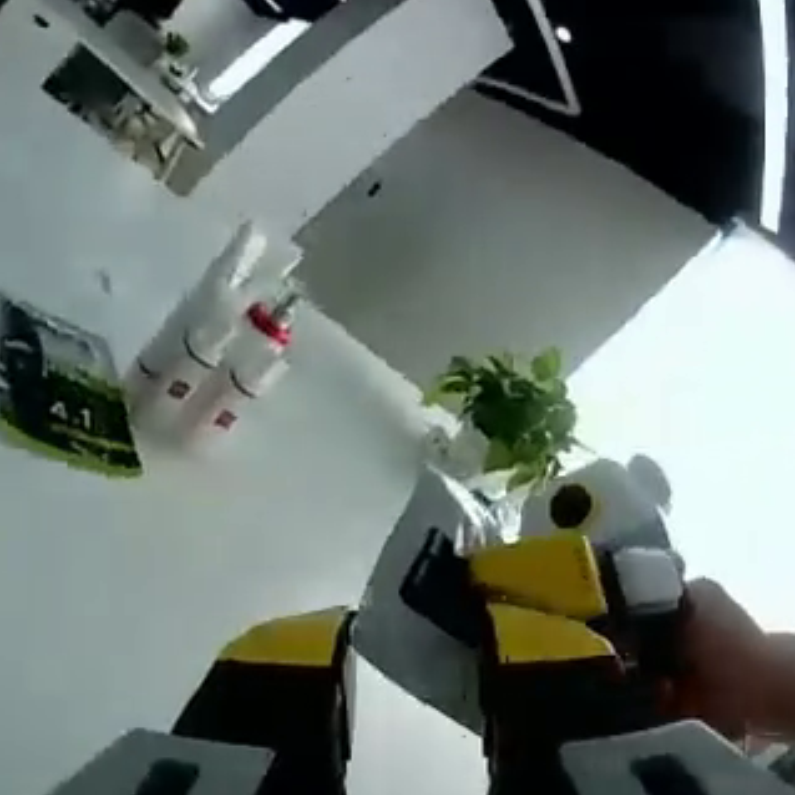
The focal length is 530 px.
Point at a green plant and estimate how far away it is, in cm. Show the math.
Pixel: (514, 407)
Edges: (495, 355), (509, 489)
Span in the image = √((509 − 495)² + (489 − 355)²) = 135 px
Physical span ≈ 31.4 cm
Depth = focal length × physical span / span in the image = 530 × 31.4 / 135 = 123.3 cm
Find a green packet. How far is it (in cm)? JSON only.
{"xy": [66, 390], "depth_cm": 31.7}
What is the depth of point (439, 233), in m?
3.278
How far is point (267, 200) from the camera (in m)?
2.743
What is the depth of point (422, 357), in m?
3.018
